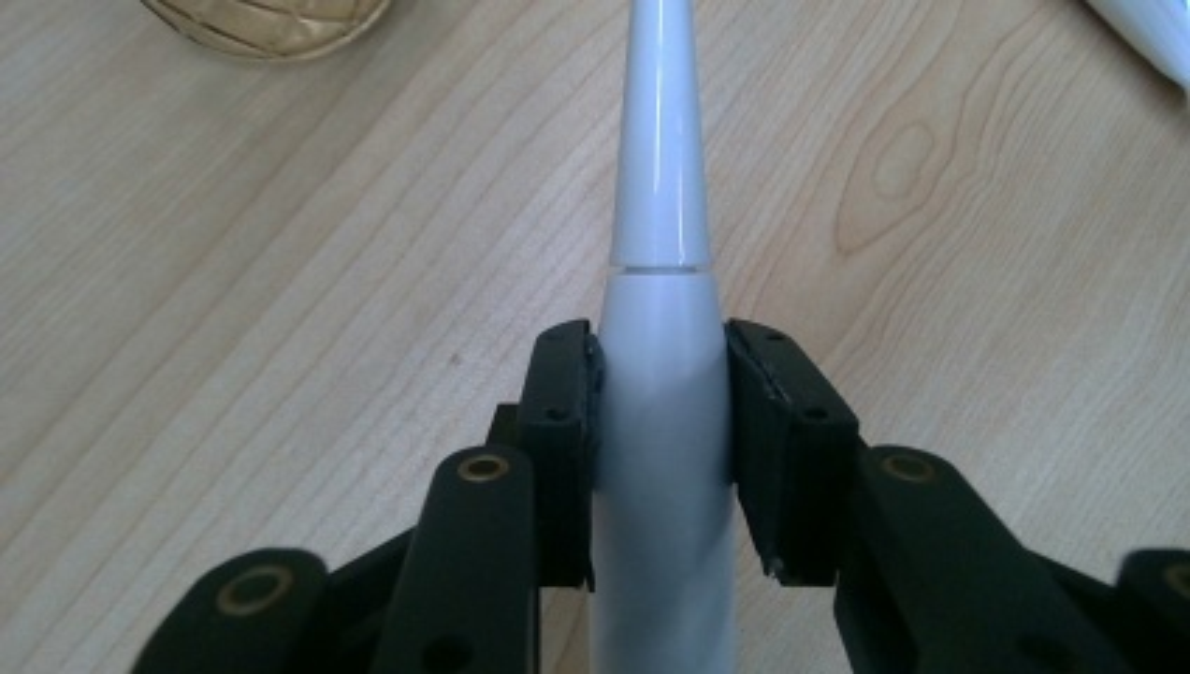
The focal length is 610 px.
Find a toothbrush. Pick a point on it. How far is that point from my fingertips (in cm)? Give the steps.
Where the fingertips would meet: pixel (647, 377), depth ≈ 11.4 cm
Toothbrush: pixel (660, 183), depth ≈ 8.9 cm
Forward = object depth - fingertip depth = 8.9 - 11.4 = -2.5 cm
Right of the fingertips ≈ 0.0 cm
Down from the fingertips ≈ -3.0 cm
Straight-line distance = sqrt(forward^2 + right^2 + down^2) = sqrt((-2.5)^2 + 0.0^2 + (-3.0)^2) = 3.9 cm
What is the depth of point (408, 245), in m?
0.15
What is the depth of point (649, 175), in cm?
8.9
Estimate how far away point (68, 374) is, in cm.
14.4
